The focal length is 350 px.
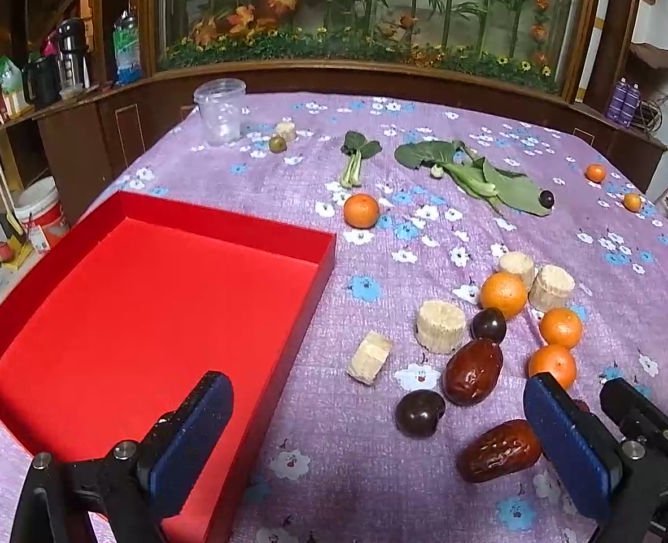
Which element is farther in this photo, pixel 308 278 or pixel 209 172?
pixel 209 172

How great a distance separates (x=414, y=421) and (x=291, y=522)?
0.085 metres

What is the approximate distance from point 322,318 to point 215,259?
4.24 inches

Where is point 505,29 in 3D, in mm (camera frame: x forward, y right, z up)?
(1055, 672, 1019)

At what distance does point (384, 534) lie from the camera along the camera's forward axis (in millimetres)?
135

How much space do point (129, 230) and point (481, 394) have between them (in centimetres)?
33.4

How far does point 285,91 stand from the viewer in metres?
1.199

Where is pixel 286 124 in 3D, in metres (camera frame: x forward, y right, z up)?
(0.473, -0.074, 0.213)

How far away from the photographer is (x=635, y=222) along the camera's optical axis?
374mm

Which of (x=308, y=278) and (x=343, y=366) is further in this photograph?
(x=308, y=278)

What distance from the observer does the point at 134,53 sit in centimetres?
104.1

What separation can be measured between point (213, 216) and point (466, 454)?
257mm

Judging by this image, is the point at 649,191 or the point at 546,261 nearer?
the point at 546,261

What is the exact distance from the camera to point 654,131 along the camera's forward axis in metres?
1.063

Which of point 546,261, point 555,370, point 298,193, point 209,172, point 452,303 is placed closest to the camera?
point 555,370

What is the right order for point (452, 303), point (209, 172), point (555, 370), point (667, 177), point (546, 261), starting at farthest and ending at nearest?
point (667, 177)
point (209, 172)
point (546, 261)
point (452, 303)
point (555, 370)

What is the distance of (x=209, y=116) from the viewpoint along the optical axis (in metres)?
0.437

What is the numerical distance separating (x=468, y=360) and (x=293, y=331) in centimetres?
10.3

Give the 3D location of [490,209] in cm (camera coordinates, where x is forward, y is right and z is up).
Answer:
(35.4, 17.2, 7.0)

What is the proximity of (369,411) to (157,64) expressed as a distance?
155.2 centimetres

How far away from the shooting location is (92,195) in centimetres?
131.9

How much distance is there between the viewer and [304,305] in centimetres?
21.2

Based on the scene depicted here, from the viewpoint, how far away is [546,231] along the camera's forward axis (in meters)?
0.334
